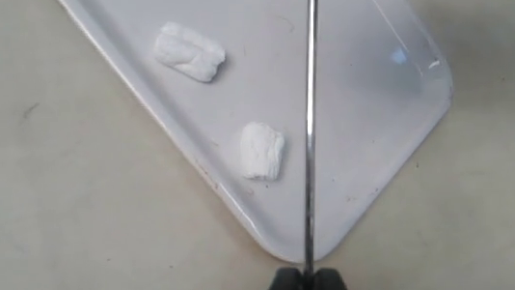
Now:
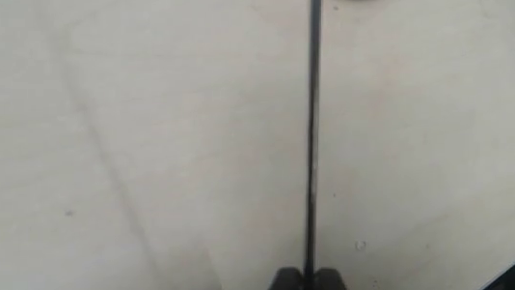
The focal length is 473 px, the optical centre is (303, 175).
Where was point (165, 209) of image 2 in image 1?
out of view
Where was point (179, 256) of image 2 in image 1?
out of view
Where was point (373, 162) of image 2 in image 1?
out of view
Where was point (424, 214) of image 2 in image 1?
out of view
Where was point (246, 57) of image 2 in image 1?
out of view
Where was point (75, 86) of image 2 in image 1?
out of view
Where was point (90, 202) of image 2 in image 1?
out of view
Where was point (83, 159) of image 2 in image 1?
out of view
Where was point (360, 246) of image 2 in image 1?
out of view
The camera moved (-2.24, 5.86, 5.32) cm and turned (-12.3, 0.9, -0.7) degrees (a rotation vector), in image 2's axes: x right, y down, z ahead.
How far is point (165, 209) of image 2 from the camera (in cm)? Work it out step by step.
Same point in image 1: out of view, so can't triangulate
Depth by eye ≈ 13.8 cm
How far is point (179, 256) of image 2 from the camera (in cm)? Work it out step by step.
Same point in image 1: out of view, so can't triangulate
Depth by eye ≈ 14.0 cm
